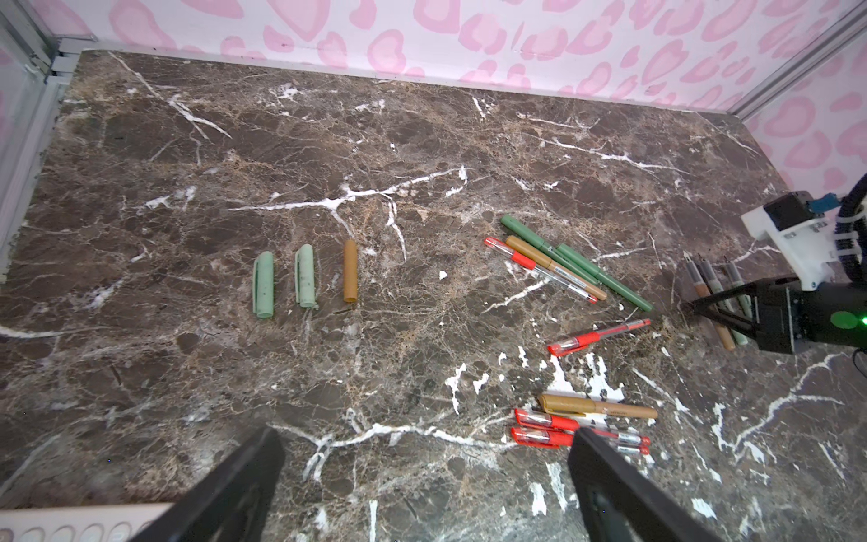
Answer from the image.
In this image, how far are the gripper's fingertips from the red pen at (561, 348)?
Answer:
27.6 cm from the fingertips.
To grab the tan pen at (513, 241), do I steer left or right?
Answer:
Right!
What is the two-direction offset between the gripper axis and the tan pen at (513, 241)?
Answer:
Move the gripper 10.7 cm to the right and 4.7 cm down.
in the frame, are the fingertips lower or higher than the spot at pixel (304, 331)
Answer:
The fingertips are lower in the frame.
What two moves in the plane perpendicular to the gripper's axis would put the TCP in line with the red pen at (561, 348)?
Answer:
In the gripper's own frame, pointing the fingers straight at the red pen at (561, 348) calls for a shift of 14.8 cm to the right and 13.0 cm down.
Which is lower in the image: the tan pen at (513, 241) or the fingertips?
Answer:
The fingertips are lower in the image.
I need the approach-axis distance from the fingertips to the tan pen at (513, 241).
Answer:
27.5 cm or so.
